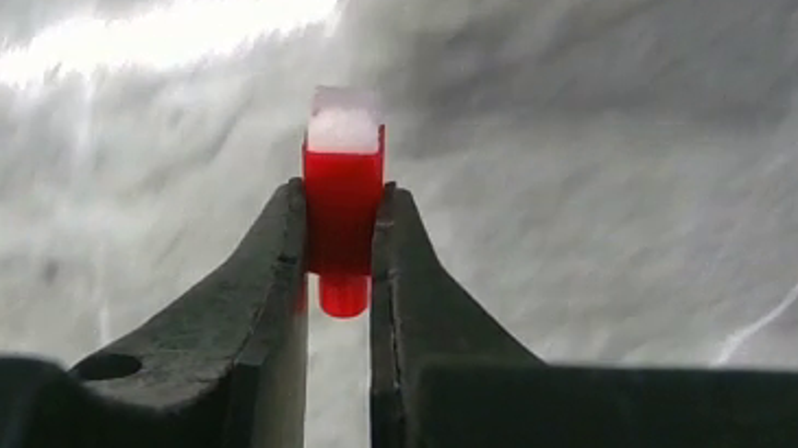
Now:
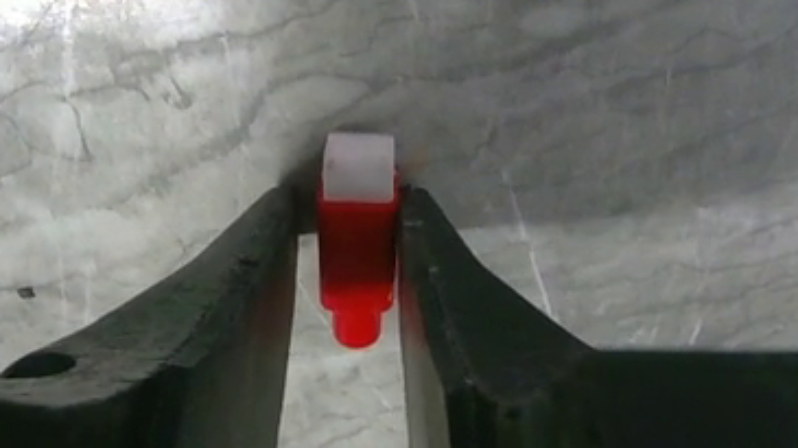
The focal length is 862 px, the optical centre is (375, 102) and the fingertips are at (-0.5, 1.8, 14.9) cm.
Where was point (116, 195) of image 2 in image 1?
[122, 190]
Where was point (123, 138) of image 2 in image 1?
[128, 145]
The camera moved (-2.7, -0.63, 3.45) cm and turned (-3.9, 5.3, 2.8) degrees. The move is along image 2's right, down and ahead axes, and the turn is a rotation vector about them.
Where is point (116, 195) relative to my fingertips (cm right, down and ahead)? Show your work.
Same point in image 1: (122, 190)
Lens distortion: small
With the camera's turn undone = (122, 190) rotated by (3.9, -5.3, -2.8) degrees = (38, 147)
Disparity in x = 38 − 116 = -78 px
Pixels from centre = 38 − 375 = -337 px
Depth = (focal length × move right − pixels from centre × move ahead) ÷ disparity = (862 × (-2.7) − (-337) × 3.45) ÷ (-78) = (-2327.4 − (-1162.65)) ÷ (-78) = -1164.75 ÷ (-78) = 14.9 cm
Right of the camera = (x − centre x) × depth ÷ focal length = (116 − 375) × 14.9 ÷ 862 = -4.5 cm
Down from the camera = (y − centre y) × depth ÷ focal length = (195 − 102) × 14.9 ÷ 862 = 1.6 cm
From the fingertips = (right, down, depth) − fingertips = (-4.5, 1.6, 14.9) − (-0.5, 1.8, 14.9) = (-4.0, -0.2, 0.0) cm
If I closed now, would that point be between the fingertips? maybe
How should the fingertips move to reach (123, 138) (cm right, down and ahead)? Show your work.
Same point in image 1: (128, 145)
Lens distortion: small
With the camera's turn undone = (128, 145) rotated by (3.9, -5.3, -2.8) degrees = (41, 101)
Disparity in x = 41 − 123 = -82 px
Pixels from centre = 41 − 375 = -334 px
Depth = (focal length × move right − pixels from centre × move ahead) ÷ disparity = (862 × (-2.7) − (-334) × 3.45) ÷ (-82) = (-2327.4 − (-1152.3)) ÷ (-82) = -1175.1 ÷ (-82) = 14.3 cm
Right of the camera = (x − centre x) × depth ÷ focal length = (123 − 375) × 14.3 ÷ 862 = -4.2 cm
Down from the camera = (y − centre y) × depth ÷ focal length = (138 − 102) × 14.3 ÷ 862 = 0.6 cm
From the fingertips = (right, down, depth) − fingertips = (-4.2, 0.6, 14.3) − (-0.5, 1.8, 14.9) = (-3.7, -1.2, -0.6) cm
If I closed now, would that point be between the fingertips? maybe
